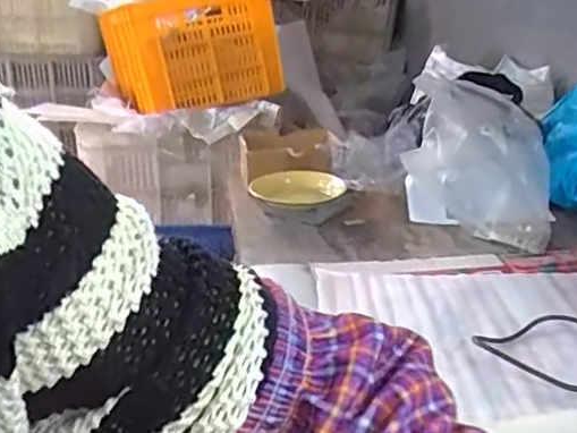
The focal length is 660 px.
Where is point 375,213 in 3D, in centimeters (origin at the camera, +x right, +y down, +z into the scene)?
(12.9, -0.4, 97.4)

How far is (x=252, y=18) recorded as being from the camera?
1589 mm

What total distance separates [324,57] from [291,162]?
3.488ft

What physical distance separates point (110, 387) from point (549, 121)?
1.027 metres

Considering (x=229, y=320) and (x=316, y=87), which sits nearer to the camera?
(x=229, y=320)

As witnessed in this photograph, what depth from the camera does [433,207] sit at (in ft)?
2.991

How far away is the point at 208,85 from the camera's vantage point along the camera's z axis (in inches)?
60.42

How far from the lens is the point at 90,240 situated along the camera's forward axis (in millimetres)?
238

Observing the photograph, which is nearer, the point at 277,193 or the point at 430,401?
the point at 430,401

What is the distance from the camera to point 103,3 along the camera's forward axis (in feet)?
5.298

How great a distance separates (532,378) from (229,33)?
3.602ft

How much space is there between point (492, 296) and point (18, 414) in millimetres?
568

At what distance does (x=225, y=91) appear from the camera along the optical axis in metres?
1.552

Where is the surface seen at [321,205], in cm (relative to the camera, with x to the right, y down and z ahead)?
(4.5, -1.5, 90.7)

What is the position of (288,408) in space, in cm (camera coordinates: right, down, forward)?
(0.0, 7.9, 27.2)

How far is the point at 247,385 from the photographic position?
0.250 metres

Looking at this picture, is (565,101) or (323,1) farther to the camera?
(323,1)

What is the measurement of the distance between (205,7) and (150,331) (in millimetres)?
1289

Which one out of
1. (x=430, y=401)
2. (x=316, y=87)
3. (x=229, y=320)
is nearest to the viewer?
(x=229, y=320)

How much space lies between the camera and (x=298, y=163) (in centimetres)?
107.0

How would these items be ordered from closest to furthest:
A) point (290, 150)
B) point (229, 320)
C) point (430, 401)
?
point (229, 320) < point (430, 401) < point (290, 150)

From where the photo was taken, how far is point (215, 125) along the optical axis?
55.90 inches

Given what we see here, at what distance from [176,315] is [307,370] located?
6.4 centimetres
